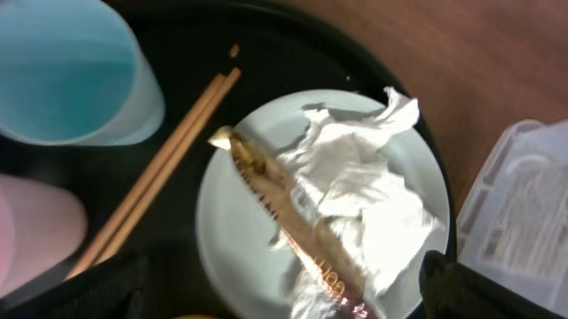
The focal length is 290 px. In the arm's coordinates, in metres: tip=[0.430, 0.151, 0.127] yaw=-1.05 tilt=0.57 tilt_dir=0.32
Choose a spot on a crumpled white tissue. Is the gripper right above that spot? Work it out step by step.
Crumpled white tissue: at (368, 191)
Spot straight below the gripper: (259, 225)
Gap right in the picture ≈ 0.066 m
Gap up in the picture ≈ 0.025 m
Picture right, in the arm's axes = (cos(yaw), sin(yaw)) = (cos(-1.05), sin(-1.05)) = (0.498, -0.867)
Picture up, in the arm's axes = (-sin(yaw), cos(yaw)) = (0.867, 0.498)
Move = gap right × picture right + gap up × picture up = 0.066 × (0.498, -0.867) + 0.025 × (0.867, 0.498) = (0.055, -0.045) m
Target = tip + move = (0.430, 0.151) + (0.055, -0.045) = (0.485, 0.106) m
Length of the move = √(0.055² + (-0.045)²) = 0.071 m
Lined up (within 0.02 m)? 0.071 ≥ 0.02, so no
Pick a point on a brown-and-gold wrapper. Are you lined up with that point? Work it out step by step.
Brown-and-gold wrapper: at (288, 225)
Spot straight below the gripper: (259, 225)
Gap right in the picture ≈ 0.017 m
Gap up in the picture ≈ 0.003 m
Picture right, in the arm's axes = (cos(yaw), sin(yaw)) = (cos(-1.05), sin(-1.05)) = (0.498, -0.867)
Picture up, in the arm's axes = (-sin(yaw), cos(yaw)) = (0.867, 0.498)
Move = gap right × picture right + gap up × picture up = 0.017 × (0.498, -0.867) + 0.003 × (0.867, 0.498) = (0.011, -0.013) m
Target = tip + move = (0.430, 0.151) + (0.011, -0.013) = (0.441, 0.138) m
Length of the move = √(0.011² + (-0.013)²) = 0.017 m
Lined up (within 0.02 m)? 0.017 < 0.02, so yes
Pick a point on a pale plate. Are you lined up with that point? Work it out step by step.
Pale plate: at (225, 239)
Spot straight below the gripper: (259, 225)
Gap right in the picture ≈ -0.026 m
Gap up in the picture ≈ -0.011 m
Picture right, in the arm's axes = (cos(yaw), sin(yaw)) = (cos(-1.05), sin(-1.05)) = (0.498, -0.867)
Picture up, in the arm's axes = (-sin(yaw), cos(yaw)) = (0.867, 0.498)
Move = gap right × picture right + gap up × picture up = -0.026 × (0.498, -0.867) + (-0.011) × (0.867, 0.498) = (-0.022, 0.017) m
Target = tip + move = (0.430, 0.151) + (-0.022, 0.017) = (0.408, 0.168) m
Length of the move = √((-0.022)² + 0.017²) = 0.028 m
Lined up (within 0.02 m)? 0.028 ≥ 0.02, so no
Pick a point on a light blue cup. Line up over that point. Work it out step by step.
Light blue cup: at (61, 72)
Spot straight below the gripper: (259, 225)
Gap right in the picture ≈ -0.123 m
Gap up in the picture ≈ 0.093 m
Picture right, in the arm's axes = (cos(yaw), sin(yaw)) = (cos(-1.05), sin(-1.05)) = (0.498, -0.867)
Picture up, in the arm's axes = (-sin(yaw), cos(yaw)) = (0.867, 0.498)
Move = gap right × picture right + gap up × picture up = -0.123 × (0.498, -0.867) + 0.093 × (0.867, 0.498) = (0.019, 0.153) m
Target = tip + move = (0.430, 0.151) + (0.019, 0.153) = (0.449, 0.304) m
Length of the move = √(0.019² + 0.153²) = 0.154 m
Lined up before the move (within 0.02 m)? 0.154 ≥ 0.02, so no
